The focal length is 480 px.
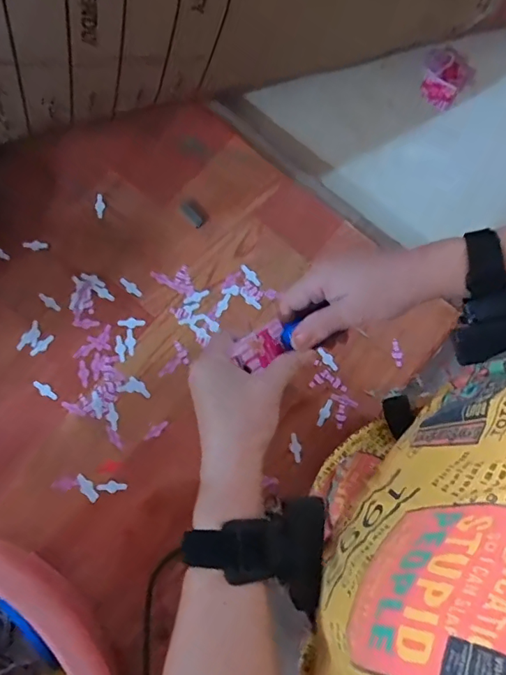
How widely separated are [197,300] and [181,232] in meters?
0.088

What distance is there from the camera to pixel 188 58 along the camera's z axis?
0.504 metres

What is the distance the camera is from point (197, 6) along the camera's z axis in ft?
1.432

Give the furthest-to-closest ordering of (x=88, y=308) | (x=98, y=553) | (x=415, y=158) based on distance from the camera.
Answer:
(x=415, y=158) > (x=88, y=308) > (x=98, y=553)

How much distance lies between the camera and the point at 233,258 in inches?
22.85

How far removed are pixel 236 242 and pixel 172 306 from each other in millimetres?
109

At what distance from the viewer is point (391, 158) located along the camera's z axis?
63.7 cm

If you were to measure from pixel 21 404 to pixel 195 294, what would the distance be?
23.3 cm

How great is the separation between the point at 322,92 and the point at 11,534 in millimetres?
652

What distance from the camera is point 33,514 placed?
517 millimetres

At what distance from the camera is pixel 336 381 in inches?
21.47

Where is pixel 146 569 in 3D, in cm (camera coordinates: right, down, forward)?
(-11.0, 24.0, 50.5)

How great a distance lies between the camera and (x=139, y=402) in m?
0.547

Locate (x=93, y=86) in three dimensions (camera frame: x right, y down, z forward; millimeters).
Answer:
(-167, -265, 511)

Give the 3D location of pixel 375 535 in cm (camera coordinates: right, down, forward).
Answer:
(7.0, 11.3, 27.7)

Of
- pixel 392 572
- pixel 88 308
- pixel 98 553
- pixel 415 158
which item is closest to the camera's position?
pixel 392 572

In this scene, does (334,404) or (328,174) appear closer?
(334,404)

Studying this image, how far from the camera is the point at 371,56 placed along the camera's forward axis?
628 millimetres

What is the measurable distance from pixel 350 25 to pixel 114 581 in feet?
2.202

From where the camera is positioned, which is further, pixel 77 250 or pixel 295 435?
pixel 77 250

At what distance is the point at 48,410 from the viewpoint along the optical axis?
55.0 cm

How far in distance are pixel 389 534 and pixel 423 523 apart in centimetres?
2.6

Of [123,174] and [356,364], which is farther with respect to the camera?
[123,174]
